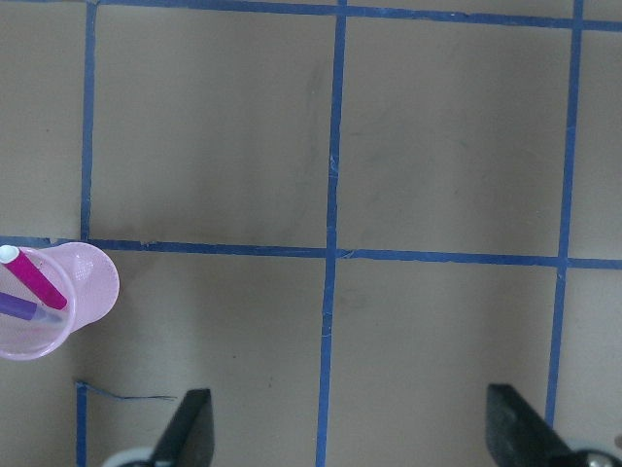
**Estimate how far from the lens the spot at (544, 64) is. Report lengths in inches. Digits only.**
17.8

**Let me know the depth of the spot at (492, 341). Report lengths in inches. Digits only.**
18.4

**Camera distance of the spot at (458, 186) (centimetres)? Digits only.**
45.7

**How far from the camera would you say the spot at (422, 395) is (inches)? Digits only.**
18.5

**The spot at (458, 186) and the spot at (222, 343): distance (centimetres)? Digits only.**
28.8

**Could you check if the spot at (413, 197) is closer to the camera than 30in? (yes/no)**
Yes

